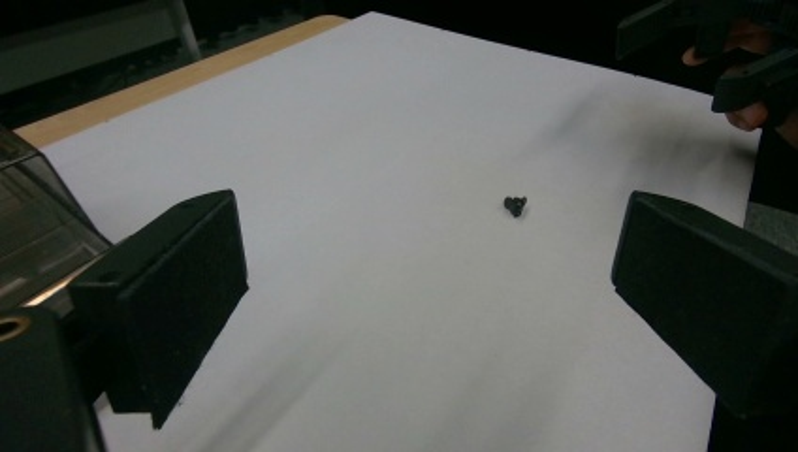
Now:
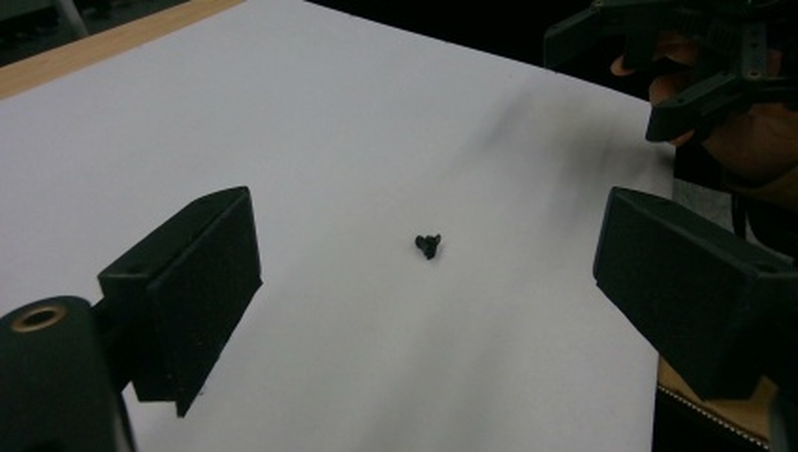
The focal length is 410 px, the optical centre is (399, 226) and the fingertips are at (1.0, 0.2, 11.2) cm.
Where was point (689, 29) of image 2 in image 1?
[761, 16]
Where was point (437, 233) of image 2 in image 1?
[522, 196]
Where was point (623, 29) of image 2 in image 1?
[695, 19]
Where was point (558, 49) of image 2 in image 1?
[630, 40]
